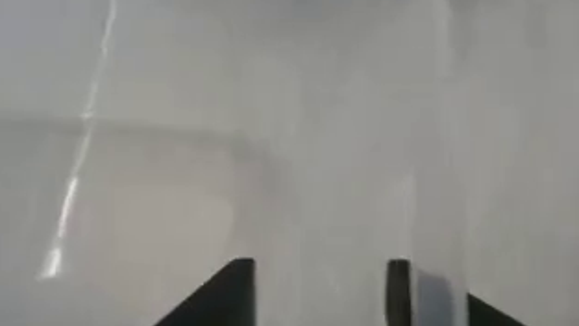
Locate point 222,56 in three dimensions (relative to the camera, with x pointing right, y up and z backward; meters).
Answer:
(-0.020, 0.031, -0.177)

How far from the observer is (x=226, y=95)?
0.565ft

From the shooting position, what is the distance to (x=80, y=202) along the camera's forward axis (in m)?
0.154

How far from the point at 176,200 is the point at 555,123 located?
0.399ft

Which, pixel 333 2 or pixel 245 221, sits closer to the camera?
pixel 245 221

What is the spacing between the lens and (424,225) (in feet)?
0.559

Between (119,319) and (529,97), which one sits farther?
(529,97)

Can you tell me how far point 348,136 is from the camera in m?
0.175

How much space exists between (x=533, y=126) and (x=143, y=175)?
121 mm

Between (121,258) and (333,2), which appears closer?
(121,258)

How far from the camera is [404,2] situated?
197mm

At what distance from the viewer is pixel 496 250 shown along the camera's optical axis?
0.568ft

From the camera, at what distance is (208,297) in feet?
0.284

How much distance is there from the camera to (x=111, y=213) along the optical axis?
15.5 centimetres

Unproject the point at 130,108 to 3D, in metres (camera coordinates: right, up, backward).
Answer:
(-0.045, 0.015, -0.167)

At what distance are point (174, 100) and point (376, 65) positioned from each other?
2.45 inches

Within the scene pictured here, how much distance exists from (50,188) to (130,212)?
0.072 ft

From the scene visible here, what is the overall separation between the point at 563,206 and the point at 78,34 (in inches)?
6.02

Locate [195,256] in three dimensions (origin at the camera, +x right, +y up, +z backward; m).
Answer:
(-0.025, -0.024, -0.156)

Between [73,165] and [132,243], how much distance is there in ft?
0.088

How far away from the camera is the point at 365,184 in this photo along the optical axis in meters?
0.171
